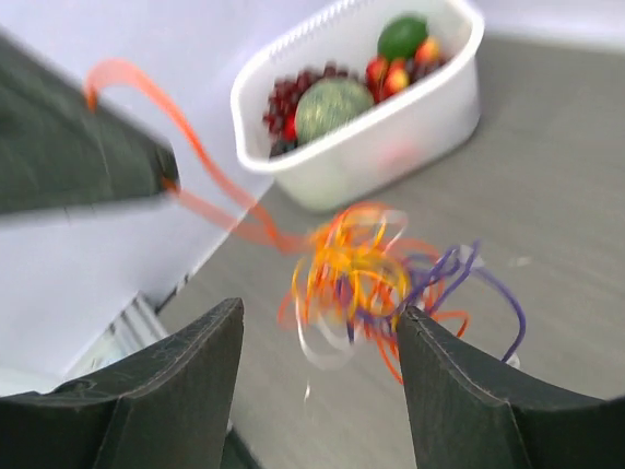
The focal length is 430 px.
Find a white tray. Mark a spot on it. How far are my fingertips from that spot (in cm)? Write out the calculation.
Where the fingertips would meet: pixel (318, 313), depth ≈ 14.9 cm
White tray: pixel (432, 117), depth ≈ 52.2 cm
Ahead = object depth − fingertip depth = 52.2 − 14.9 = 37.3 cm
Right of the fingertips ≈ 13.2 cm
Down from the fingertips ≈ -19.5 cm
Straight-line distance = √(ahead² + right² + down²) = √(37.3² + 13.2² + (-19.5)²) = 44.1 cm
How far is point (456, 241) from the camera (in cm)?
53.1
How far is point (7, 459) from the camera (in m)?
0.045
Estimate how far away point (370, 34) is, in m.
0.675
